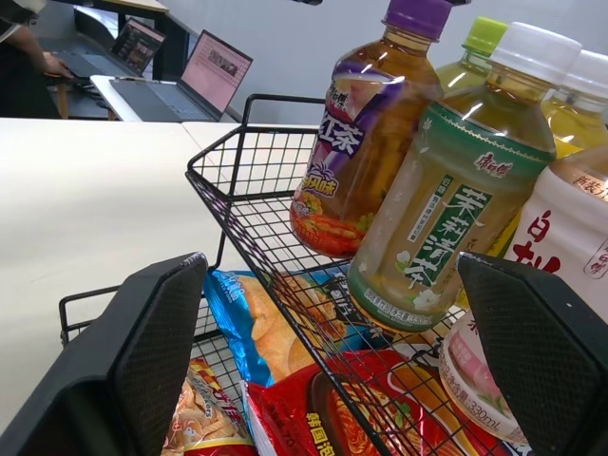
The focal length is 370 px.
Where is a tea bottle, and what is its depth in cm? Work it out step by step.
Pixel: (482, 147)
Edges: (368, 315), (557, 34)
Apparent size = √((557 − 368)² + (315 − 34)²) = 339 px
Actual size ≈ 14.8 cm
Distance from the camera = focal length × actual size ÷ apparent size = 370 × 14.8 ÷ 339 = 16.2 cm
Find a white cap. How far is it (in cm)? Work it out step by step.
Pixel: (535, 51)
Edges: (502, 39), (571, 64)
Apparent size = √((571 − 502)² + (64 − 39)²) = 73 px
Actual size ≈ 2.8 cm
Distance from the camera = focal length × actual size ÷ apparent size = 370 × 2.8 ÷ 73 = 14.2 cm
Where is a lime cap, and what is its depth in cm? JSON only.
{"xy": [486, 32], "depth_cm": 20.9}
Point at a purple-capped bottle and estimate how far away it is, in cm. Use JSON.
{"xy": [385, 83], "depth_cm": 18.1}
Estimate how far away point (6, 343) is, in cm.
28.3
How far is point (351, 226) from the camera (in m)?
0.223
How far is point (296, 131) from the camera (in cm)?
26.9
